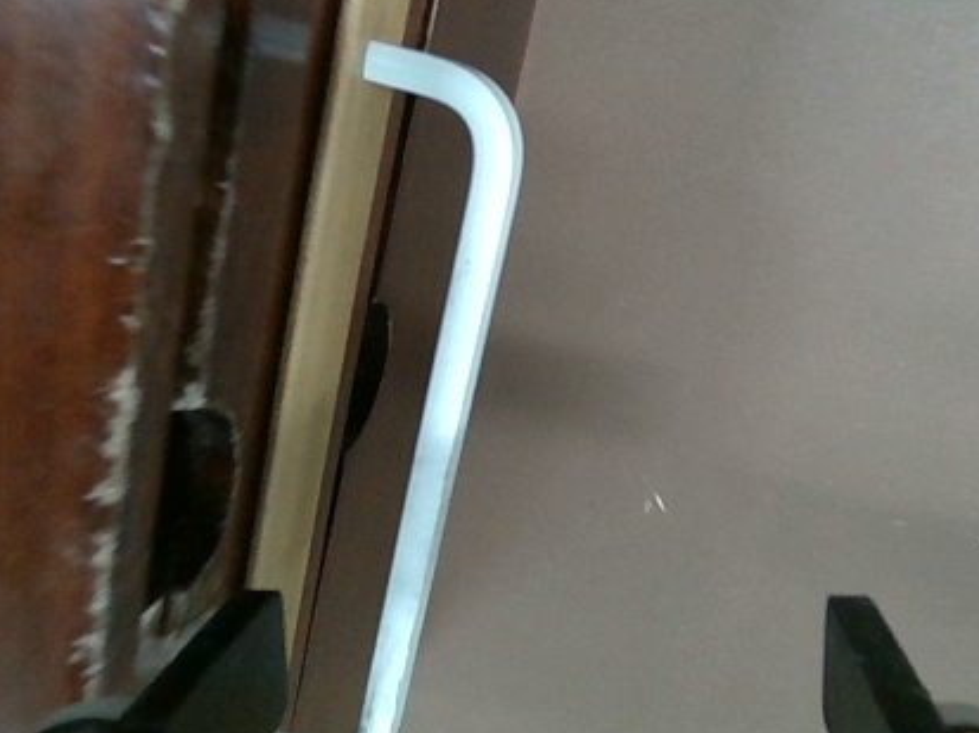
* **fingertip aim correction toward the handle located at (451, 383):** Left by 20 mm, up by 45 mm
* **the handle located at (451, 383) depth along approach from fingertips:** 15 mm
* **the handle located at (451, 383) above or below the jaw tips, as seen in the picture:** Above
